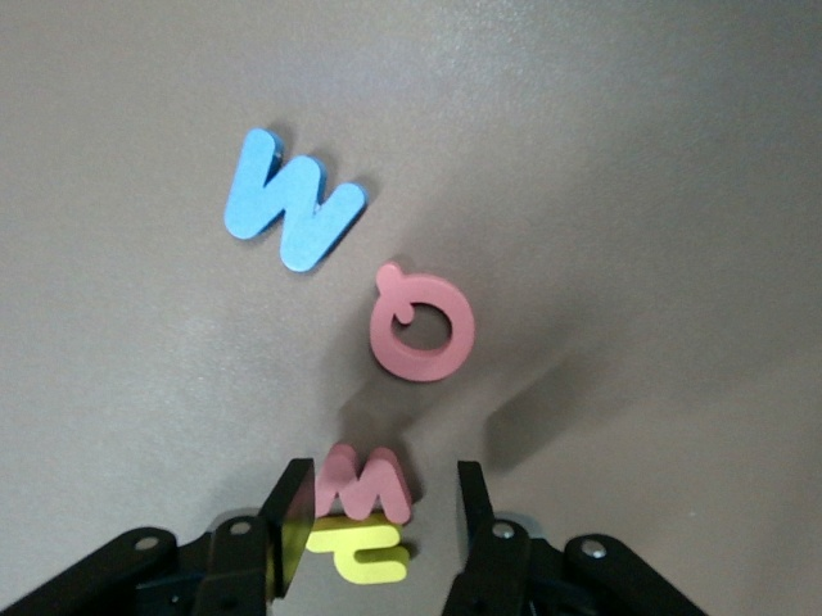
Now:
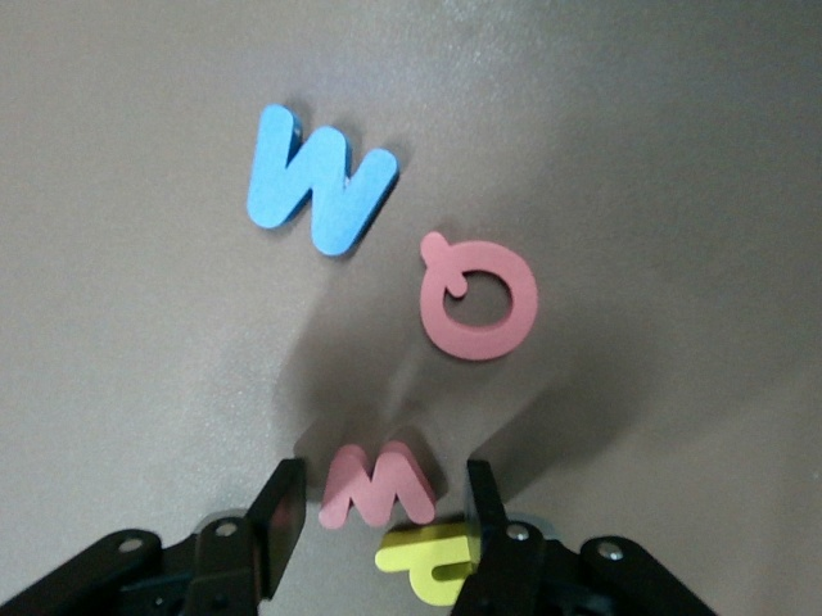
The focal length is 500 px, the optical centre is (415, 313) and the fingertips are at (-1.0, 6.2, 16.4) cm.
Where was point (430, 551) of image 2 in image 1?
[357, 536]
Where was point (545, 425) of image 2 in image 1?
[480, 435]
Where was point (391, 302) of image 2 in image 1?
[346, 317]
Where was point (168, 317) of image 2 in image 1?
[143, 303]
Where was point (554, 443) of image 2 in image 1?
[491, 449]
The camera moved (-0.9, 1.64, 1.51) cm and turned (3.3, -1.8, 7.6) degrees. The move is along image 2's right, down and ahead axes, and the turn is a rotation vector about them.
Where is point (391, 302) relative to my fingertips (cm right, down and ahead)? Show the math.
Same point in image 1: (346, 317)
Lens distortion: small
Corrected for the turn = (346, 317) rotated by (-3.3, 1.8, -7.6) degrees = (365, 354)
Disparity in y = 354 - 302 = 52 px
Pixels from centre = 354 - 313 = 41 px
Depth = (focal length * move down - pixels from centre * move ahead) / disparity = (500 * 1.64 - 41 * 1.51) / 52 = (820 - 61.91) / 52 = 758.09 / 52 = 14.6 cm
Right of the camera = (x - centre x) * depth / focal length = (391 - 415) * 14.6 / 500 = -0.7 cm
Down from the camera = (y - centre y) * depth / focal length = (302 - 313) * 14.6 / 500 = -0.3 cm
From the fingertips = (right, down, depth) - fingertips = (-0.7, -0.3, 14.6) - (-1.0, 6.2, 16.4) = (0.3, -6.5, -1.8) cm
Between the fingers? no
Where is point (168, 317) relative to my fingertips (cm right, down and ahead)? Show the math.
Same point in image 1: (143, 303)
Lens distortion: small
Corrected for the turn = (143, 303) rotated by (-3.3, 1.8, -7.6) degrees = (165, 366)
Disparity in y = 366 - 317 = 49 px
Pixels from centre = 366 - 313 = 53 px
Depth = (focal length * move down - pixels from centre * move ahead) / disparity = (500 * 1.64 - 53 * 1.51) / 49 = (820 - 80.03) / 49 = 739.97 / 49 = 15.1 cm
Right of the camera = (x - centre x) * depth / focal length = (168 - 415) * 15.1 / 500 = -7.5 cm
Down from the camera = (y - centre y) * depth / focal length = (317 - 313) * 15.1 / 500 = 0.1 cm
From the fingertips = (right, down, depth) - fingertips = (-7.5, 0.1, 15.1) - (-1.0, 6.2, 16.4) = (-6.5, -6.1, -1.3) cm
Between the fingers? no
